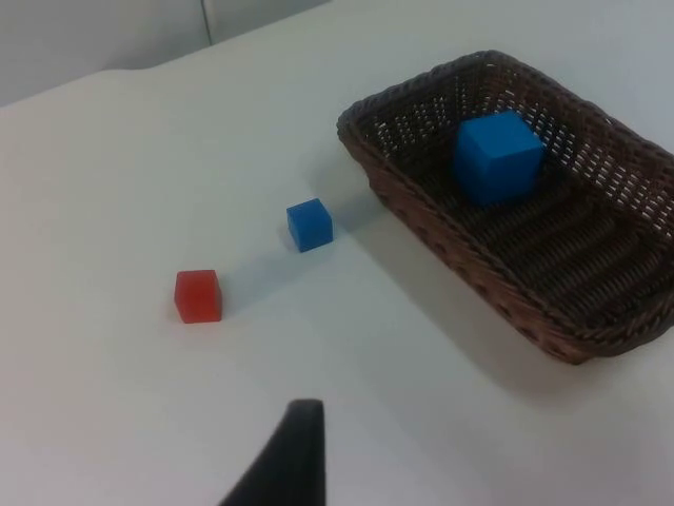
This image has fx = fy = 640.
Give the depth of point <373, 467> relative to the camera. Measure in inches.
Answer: Roughly 16.2 inches
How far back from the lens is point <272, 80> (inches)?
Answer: Roughly 27.6 inches
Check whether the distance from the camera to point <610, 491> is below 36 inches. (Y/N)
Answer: Y
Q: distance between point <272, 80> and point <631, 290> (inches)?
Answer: Roughly 16.6 inches
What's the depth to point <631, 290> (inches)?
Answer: Roughly 19.1 inches
